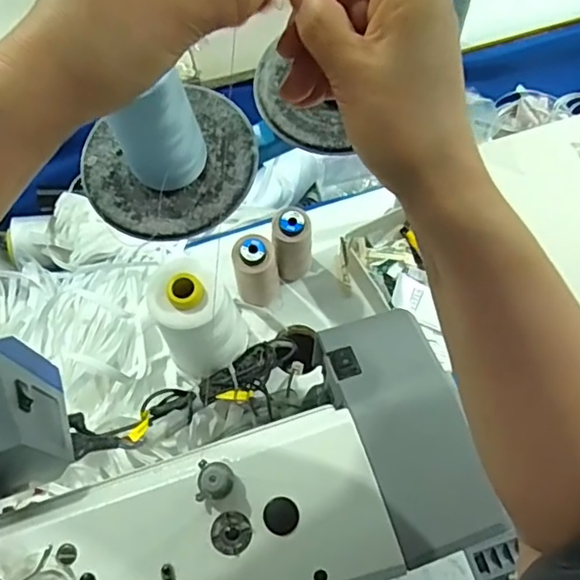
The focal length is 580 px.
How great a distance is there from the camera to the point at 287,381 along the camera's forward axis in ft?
2.166

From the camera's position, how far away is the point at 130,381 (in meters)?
0.628

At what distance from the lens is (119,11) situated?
0.208 meters

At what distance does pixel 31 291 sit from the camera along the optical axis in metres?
0.710

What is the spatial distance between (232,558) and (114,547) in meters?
0.081

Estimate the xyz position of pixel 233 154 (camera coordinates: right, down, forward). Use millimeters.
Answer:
(-39, -94, 403)

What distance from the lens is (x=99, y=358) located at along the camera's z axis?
64.1 centimetres

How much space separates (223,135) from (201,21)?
186 millimetres

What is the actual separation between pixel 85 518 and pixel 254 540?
0.388ft

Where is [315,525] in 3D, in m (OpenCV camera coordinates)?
(0.017, 0.160, 0.396)

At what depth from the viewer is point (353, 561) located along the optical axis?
0.391 metres

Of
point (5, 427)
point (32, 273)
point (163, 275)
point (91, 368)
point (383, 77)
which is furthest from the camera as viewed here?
point (32, 273)

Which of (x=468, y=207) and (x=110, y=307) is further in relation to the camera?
(x=110, y=307)

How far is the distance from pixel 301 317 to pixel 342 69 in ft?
1.544

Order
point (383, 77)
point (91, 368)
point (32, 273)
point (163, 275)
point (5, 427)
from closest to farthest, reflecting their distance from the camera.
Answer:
point (383, 77), point (5, 427), point (163, 275), point (91, 368), point (32, 273)

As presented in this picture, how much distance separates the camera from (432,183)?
23.9 centimetres

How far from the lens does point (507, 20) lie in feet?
3.023

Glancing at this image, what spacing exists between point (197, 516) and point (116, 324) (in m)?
0.320

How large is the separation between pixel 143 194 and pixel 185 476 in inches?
7.83

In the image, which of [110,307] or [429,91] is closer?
[429,91]

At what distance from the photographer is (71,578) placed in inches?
15.13

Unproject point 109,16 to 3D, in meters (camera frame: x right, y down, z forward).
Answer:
(-0.064, -0.098, 0.207)

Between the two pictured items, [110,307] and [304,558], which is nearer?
[304,558]
